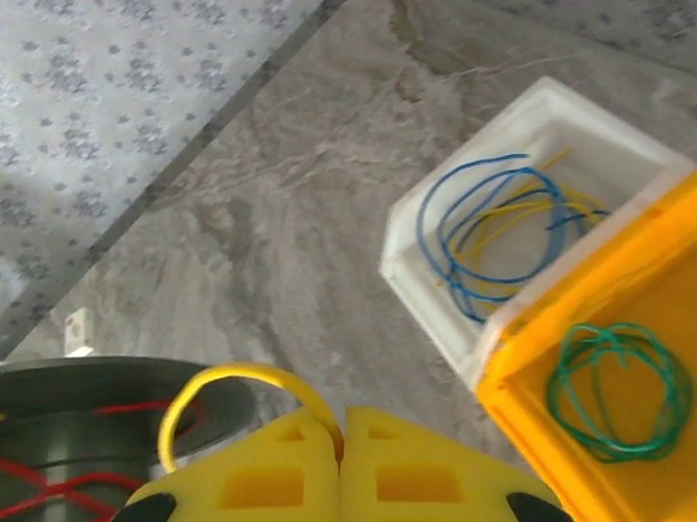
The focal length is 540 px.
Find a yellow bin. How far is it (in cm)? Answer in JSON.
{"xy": [686, 272], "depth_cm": 33.3}
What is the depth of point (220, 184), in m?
0.632
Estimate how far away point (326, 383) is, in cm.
43.7
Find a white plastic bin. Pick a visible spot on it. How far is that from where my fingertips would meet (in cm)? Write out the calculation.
Where the fingertips would meet: pixel (342, 434), depth ≈ 9.3 cm
White plastic bin: pixel (613, 162), depth ≈ 34.4 cm
Ahead = object depth − fingertip depth = 34.4 − 9.3 = 25.1 cm
Right of the fingertips ≈ 17.8 cm
Down from the fingertips ≈ -8.0 cm
Distance = √(ahead² + right² + down²) = √(25.1² + 17.8² + (-8.0)²) = 31.8 cm
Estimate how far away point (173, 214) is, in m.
0.651
